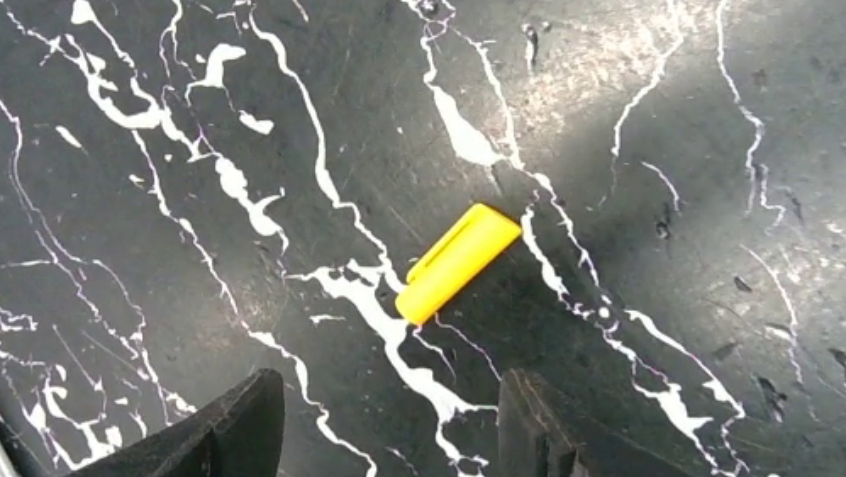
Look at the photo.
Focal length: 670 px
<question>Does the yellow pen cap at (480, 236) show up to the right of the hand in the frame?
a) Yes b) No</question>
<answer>a</answer>
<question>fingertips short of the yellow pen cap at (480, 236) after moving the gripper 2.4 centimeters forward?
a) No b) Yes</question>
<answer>b</answer>
